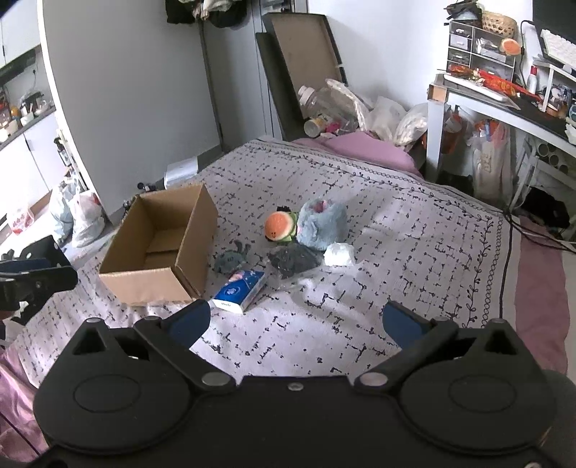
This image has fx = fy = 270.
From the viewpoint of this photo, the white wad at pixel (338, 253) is 39.8 cm away.
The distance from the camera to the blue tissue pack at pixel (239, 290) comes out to 37.0 cm.
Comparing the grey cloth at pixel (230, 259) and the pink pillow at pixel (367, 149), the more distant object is the pink pillow.
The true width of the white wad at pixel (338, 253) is 4.7 cm.
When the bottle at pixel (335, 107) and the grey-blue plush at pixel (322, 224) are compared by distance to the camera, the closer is the grey-blue plush.
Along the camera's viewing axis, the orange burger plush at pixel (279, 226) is 44.0 cm out.
